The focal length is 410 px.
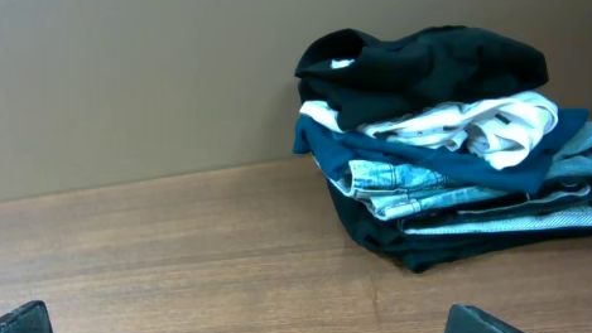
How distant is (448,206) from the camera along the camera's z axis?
39.2 centimetres

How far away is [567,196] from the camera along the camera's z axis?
1.256 ft

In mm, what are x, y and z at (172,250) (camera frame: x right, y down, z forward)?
(-141, 96, 454)

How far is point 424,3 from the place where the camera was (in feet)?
1.775

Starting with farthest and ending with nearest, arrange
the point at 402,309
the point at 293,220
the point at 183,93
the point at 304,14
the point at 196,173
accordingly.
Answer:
the point at 196,173 → the point at 183,93 → the point at 304,14 → the point at 293,220 → the point at 402,309

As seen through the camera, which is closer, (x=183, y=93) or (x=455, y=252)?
(x=455, y=252)

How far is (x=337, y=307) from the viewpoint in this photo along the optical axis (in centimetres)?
34.9

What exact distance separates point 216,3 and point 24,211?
0.430 m

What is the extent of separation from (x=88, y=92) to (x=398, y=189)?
17.52 inches

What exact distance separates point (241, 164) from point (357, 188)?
27.5cm

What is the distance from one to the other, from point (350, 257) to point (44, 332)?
0.340m

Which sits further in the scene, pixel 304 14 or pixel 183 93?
pixel 183 93

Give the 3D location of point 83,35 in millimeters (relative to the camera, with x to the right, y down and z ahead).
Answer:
(-284, -175, 525)

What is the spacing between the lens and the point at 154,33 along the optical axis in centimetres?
53.1

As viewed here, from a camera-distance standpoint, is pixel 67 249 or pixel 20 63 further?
pixel 20 63

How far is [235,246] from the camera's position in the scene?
44.5cm

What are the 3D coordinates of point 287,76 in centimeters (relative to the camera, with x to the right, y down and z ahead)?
(-1.4, -12.5, 57.4)

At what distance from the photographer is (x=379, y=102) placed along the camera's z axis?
41.0 cm

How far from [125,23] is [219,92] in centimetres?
15.2

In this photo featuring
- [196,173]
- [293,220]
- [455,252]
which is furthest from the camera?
[196,173]

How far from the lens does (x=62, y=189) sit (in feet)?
2.085

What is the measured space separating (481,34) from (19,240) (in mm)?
606

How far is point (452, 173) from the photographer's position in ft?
1.296
